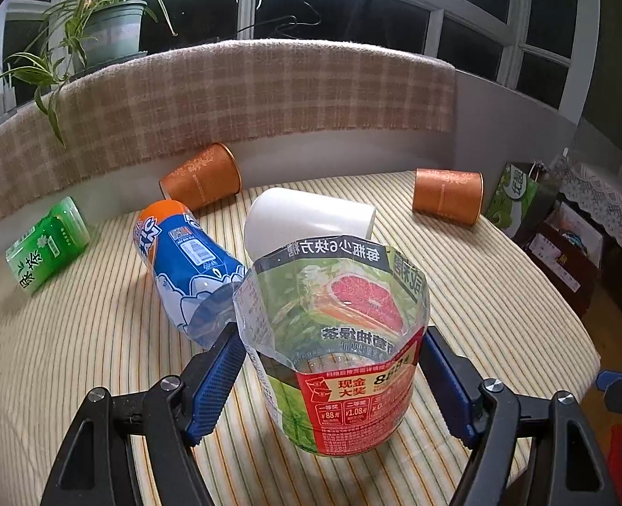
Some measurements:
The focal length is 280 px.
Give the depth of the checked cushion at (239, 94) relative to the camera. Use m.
0.293
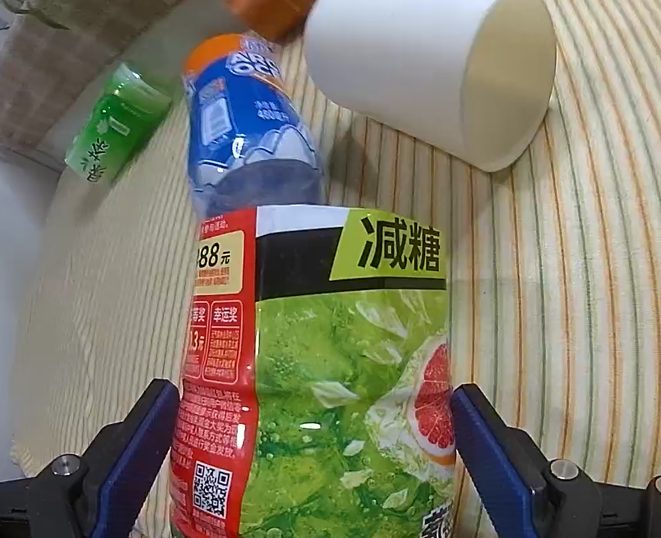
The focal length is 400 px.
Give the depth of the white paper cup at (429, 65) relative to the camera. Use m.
0.106
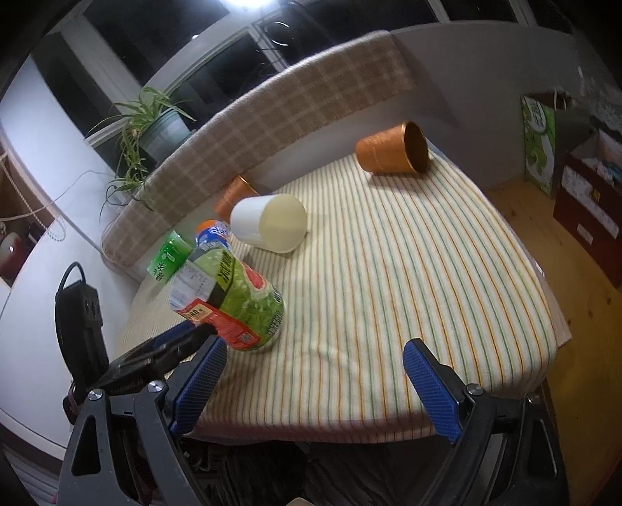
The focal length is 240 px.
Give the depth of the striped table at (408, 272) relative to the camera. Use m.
0.210
